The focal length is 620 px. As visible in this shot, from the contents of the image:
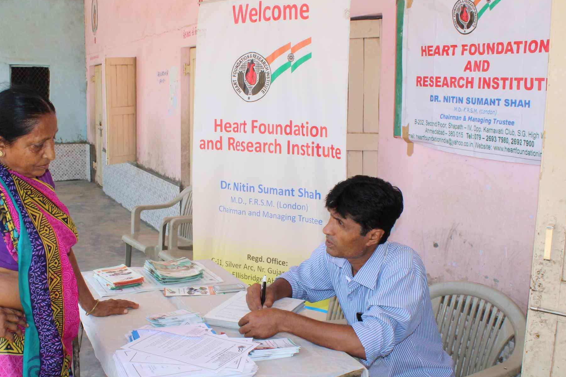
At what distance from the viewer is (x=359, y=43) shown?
11.4 feet

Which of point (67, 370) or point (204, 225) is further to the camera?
point (204, 225)

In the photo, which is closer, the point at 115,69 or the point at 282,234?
the point at 282,234

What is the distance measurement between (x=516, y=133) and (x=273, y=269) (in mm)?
1438

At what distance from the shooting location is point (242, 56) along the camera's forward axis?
10.9 ft

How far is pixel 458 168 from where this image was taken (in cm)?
295

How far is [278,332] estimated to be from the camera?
203 cm

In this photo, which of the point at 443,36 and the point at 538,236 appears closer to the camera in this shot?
the point at 538,236

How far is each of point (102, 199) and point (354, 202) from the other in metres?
8.24

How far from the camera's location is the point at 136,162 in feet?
28.3

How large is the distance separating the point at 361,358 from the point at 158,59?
5.89 meters

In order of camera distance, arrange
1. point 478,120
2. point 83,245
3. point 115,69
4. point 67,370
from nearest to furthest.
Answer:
point 67,370 → point 478,120 → point 83,245 → point 115,69

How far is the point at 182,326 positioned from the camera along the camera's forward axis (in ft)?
6.63

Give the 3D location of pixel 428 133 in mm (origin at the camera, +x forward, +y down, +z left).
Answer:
(3074, -269, -708)

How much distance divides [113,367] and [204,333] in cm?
33

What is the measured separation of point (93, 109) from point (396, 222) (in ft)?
29.8

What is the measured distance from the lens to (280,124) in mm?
3231

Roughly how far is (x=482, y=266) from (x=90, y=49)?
32.5ft

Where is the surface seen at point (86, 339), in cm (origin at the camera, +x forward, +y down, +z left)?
(428, 107, 139)

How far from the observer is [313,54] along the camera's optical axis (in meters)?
3.08

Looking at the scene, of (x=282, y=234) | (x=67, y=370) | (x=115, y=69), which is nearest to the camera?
(x=67, y=370)

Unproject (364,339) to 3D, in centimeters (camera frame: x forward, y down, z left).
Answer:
(193, 47, -25)

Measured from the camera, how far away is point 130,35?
332 inches
